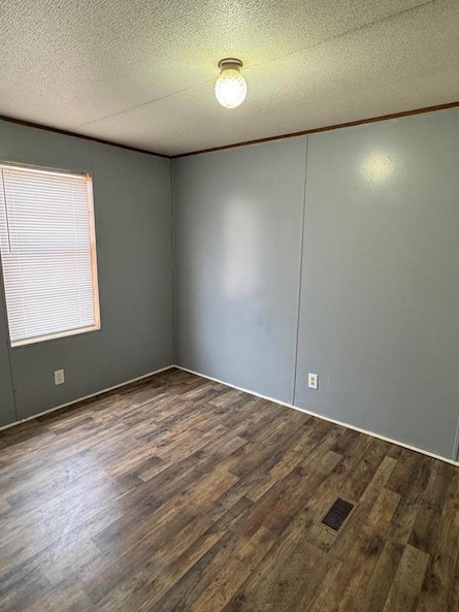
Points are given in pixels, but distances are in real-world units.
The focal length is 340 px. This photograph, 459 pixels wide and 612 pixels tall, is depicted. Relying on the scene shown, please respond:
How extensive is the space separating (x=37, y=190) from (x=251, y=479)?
108 inches

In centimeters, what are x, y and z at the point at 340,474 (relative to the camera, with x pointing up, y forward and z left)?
(-112, 226, -73)

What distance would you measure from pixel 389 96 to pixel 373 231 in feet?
2.83

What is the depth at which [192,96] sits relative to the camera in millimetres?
2034

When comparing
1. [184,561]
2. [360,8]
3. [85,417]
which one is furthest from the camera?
[85,417]

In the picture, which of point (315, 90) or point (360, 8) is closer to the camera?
point (360, 8)

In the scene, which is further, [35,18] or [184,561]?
[184,561]

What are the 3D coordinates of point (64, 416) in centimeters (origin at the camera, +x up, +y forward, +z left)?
(-96, 290, 144)

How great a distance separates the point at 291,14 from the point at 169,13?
465mm

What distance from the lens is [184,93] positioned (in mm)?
1985

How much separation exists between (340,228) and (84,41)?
2.01 metres

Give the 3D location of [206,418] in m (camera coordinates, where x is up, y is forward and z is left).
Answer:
(-0.98, 2.93, 0.20)

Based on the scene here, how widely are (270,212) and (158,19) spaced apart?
1.85 metres

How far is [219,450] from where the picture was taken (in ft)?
8.17

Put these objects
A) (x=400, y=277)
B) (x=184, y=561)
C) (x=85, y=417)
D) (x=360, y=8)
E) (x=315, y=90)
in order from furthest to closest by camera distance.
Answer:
(x=85, y=417) → (x=400, y=277) → (x=315, y=90) → (x=184, y=561) → (x=360, y=8)

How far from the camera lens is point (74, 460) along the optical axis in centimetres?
233

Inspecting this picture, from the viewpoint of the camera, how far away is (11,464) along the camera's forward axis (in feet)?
7.43

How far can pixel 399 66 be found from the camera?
5.59 feet

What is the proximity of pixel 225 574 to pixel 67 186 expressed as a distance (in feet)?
9.85

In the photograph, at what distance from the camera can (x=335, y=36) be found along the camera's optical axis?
4.72ft

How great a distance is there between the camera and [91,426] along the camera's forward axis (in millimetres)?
2753

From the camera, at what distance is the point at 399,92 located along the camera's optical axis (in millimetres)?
2007
